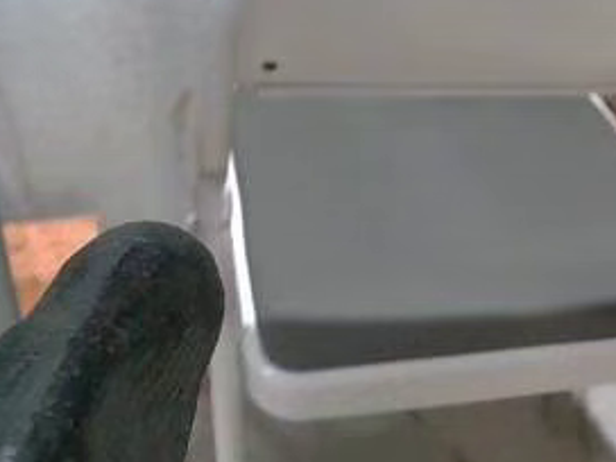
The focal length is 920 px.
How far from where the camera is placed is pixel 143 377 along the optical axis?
0.270 ft

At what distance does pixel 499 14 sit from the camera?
0.455 m

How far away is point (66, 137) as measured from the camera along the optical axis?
1040mm

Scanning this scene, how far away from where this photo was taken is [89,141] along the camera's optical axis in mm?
1052

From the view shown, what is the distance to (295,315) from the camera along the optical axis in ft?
2.098

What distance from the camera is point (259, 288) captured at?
660mm

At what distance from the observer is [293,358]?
61.6 cm

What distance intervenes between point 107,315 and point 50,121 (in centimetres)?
98.6

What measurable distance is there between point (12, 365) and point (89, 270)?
0.017 metres

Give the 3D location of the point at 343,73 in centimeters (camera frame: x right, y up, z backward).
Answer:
(2.0, 8.5, -49.6)

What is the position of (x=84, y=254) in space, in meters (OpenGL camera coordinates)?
(-0.021, -0.002, -0.092)

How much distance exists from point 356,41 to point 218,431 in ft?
1.087

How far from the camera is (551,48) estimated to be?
49.3 centimetres

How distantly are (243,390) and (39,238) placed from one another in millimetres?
418

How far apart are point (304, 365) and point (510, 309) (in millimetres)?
158

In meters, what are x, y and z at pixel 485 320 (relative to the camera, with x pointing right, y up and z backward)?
(0.128, -0.064, -0.640)

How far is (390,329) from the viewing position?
0.632 meters

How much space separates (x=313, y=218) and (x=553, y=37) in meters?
0.290
